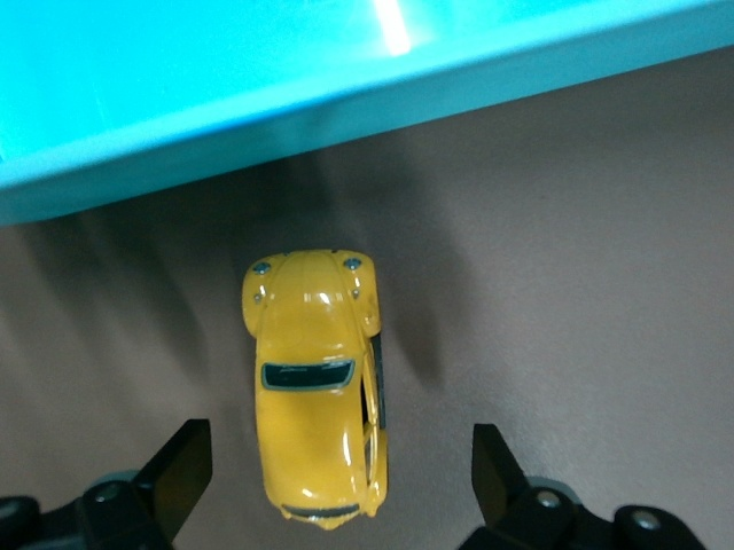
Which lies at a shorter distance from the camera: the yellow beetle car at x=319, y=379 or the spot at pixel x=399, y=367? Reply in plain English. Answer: The closer one is the yellow beetle car at x=319, y=379.
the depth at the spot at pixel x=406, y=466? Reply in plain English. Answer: Looks like 18.5 centimeters.
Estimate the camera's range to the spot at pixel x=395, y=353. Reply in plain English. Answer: 17.7 centimeters or so.
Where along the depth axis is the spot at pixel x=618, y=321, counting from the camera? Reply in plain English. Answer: Roughly 17.4 centimeters from the viewpoint.
